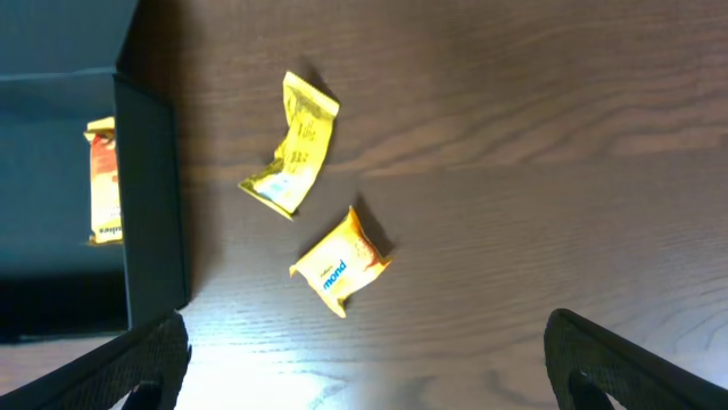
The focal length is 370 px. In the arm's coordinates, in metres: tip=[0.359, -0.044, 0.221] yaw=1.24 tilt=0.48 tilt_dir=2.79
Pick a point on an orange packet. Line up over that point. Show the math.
Orange packet: pixel (340, 261)
Where the gripper would land: (359, 260)
Gap right in the image ≈ -0.015 m
Gap up in the image ≈ -0.001 m
Image right, in the arm's axes = (cos(yaw), sin(yaw)) = (cos(1.24), sin(1.24)) = (0.325, 0.946)
Image up, in the arm's axes = (-sin(yaw), cos(yaw)) = (-0.946, 0.325)
Move = gap right * image right + gap up * image up = -0.015 * (0.325, 0.946) + (-0.001) * (-0.946, 0.325) = (-0.004, -0.015) m
Target = tip + move = (0.359, -0.044) + (-0.004, -0.015) = (0.355, -0.059) m
Distance to move = sqrt((-0.004)^2 + (-0.015)^2) = 0.016 m
Lined up to begin with (within 0.02 m)? 0.016 < 0.02, so yes
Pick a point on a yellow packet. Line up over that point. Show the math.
Yellow packet: pixel (294, 145)
Where the gripper would land: (359, 260)
Gap right in the image ≈ -0.051 m
Gap up in the image ≈ 0.091 m
Image right, in the arm's axes = (cos(yaw), sin(yaw)) = (cos(1.24), sin(1.24)) = (0.325, 0.946)
Image up, in the arm's axes = (-sin(yaw), cos(yaw)) = (-0.946, 0.325)
Move = gap right * image right + gap up * image up = -0.051 * (0.325, 0.946) + 0.091 * (-0.946, 0.325) = (-0.103, -0.019) m
Target = tip + move = (0.359, -0.044) + (-0.103, -0.019) = (0.256, -0.063) m
Distance to move = sqrt((-0.103)^2 + (-0.019)^2) = 0.105 m
Lined up to begin with (within 0.02 m)? 0.105 >= 0.02, so no
